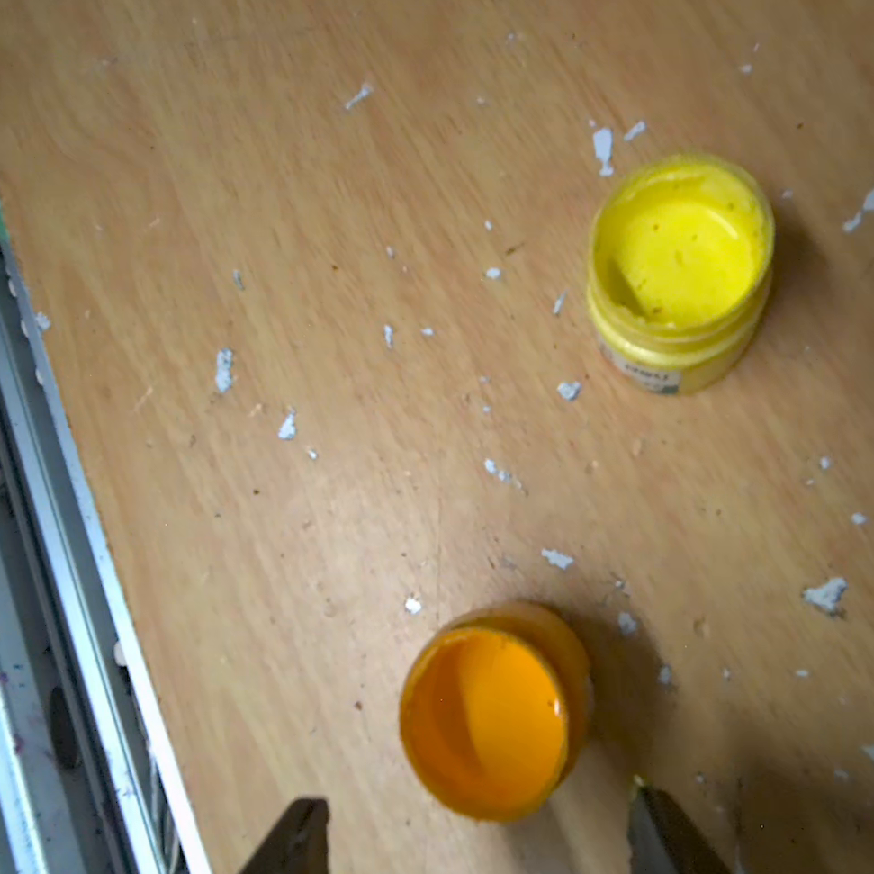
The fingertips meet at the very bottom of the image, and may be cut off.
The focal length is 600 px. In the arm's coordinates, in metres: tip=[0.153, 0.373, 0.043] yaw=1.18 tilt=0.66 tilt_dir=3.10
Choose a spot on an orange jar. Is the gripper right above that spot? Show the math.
Orange jar: pixel (488, 712)
Spot straight below the gripper: (477, 812)
Gap right in the picture ≈ 0.002 m
Gap up in the picture ≈ 0.015 m
Picture right, in the arm's axes = (cos(yaw), sin(yaw)) = (cos(1.18), sin(1.18)) = (0.381, 0.925)
Picture up, in the arm's axes = (-sin(yaw), cos(yaw)) = (-0.925, 0.381)
Move = gap right · picture right + gap up · picture up = 0.002 · (0.381, 0.925) + 0.015 · (-0.925, 0.381) = (-0.013, 0.008) m
New position = tip + move = (0.153, 0.373) + (-0.013, 0.008) = (0.140, 0.381) m
Distance to move = √((-0.013)² + 0.008²) = 0.015 m
Lined up (within 0.02 m)? 0.015 < 0.02, so yes
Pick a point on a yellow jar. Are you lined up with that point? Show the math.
Yellow jar: pixel (678, 273)
Spot straight below the gripper: (477, 812)
Gap right in the picture ≈ 0.036 m
Gap up in the picture ≈ 0.085 m
Picture right, in the arm's axes = (cos(yaw), sin(yaw)) = (cos(1.18), sin(1.18)) = (0.381, 0.925)
Picture up, in the arm's axes = (-sin(yaw), cos(yaw)) = (-0.925, 0.381)
Move = gap right · picture right + gap up · picture up = 0.036 · (0.381, 0.925) + 0.085 · (-0.925, 0.381) = (-0.065, 0.066) m
New position = tip + move = (0.153, 0.373) + (-0.065, 0.066) = (0.088, 0.439) m
Distance to move = √((-0.065)² + 0.066²) = 0.093 m
Lined up (within 0.02 m)? 0.093 ≥ 0.02, so no
